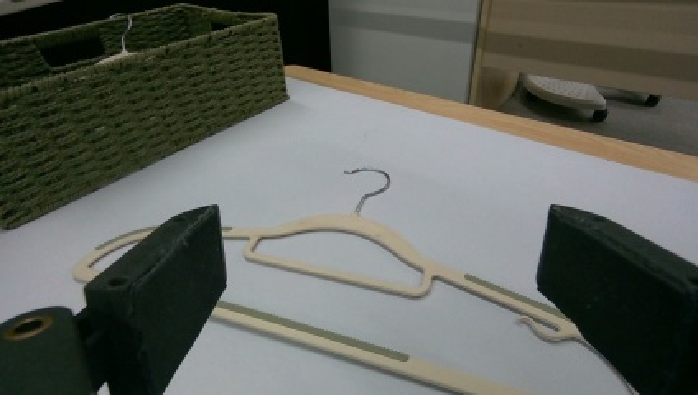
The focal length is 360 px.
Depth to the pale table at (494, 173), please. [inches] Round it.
14 inches
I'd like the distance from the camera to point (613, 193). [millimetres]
325 millimetres
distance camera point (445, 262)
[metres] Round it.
0.28 metres
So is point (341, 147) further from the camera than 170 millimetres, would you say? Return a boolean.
True
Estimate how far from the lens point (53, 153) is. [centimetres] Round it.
35 centimetres
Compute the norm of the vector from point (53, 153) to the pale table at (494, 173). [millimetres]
437 millimetres
